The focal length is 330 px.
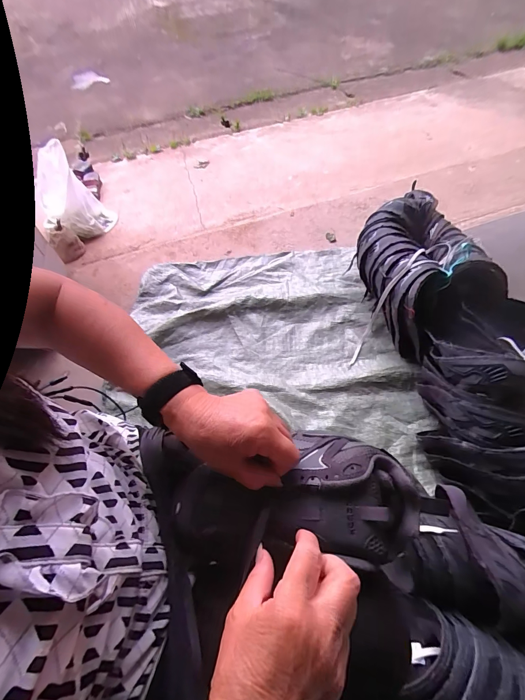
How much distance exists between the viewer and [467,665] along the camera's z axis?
45.3cm

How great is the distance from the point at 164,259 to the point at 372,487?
41.51 inches

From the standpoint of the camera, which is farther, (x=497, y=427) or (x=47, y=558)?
(x=497, y=427)

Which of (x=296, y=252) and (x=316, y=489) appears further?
(x=296, y=252)

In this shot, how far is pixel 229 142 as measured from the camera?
1641 mm

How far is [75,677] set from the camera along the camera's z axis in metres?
0.202

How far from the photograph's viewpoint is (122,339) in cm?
32.8

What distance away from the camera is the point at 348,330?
94.4 centimetres

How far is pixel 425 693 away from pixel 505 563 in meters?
0.218

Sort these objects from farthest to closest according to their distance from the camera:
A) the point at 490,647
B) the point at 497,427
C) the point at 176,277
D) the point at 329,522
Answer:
1. the point at 176,277
2. the point at 497,427
3. the point at 490,647
4. the point at 329,522

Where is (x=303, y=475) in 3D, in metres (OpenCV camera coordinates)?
(0.040, 0.124, 0.320)

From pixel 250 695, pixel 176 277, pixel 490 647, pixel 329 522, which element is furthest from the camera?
pixel 176 277

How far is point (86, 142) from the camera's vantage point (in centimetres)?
183.0

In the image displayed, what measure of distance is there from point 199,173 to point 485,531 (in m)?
1.599

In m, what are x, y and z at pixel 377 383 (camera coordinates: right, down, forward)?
(0.293, 0.086, 0.834)

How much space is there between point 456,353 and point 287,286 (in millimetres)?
518

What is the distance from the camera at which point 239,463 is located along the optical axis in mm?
302

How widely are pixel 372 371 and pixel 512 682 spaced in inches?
22.34

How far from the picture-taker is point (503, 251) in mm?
1133

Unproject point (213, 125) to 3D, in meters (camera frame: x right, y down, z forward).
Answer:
(-0.268, -1.233, 1.796)

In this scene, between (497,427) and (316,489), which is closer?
(316,489)

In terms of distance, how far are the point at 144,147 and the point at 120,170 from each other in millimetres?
255

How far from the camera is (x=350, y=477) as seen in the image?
304mm
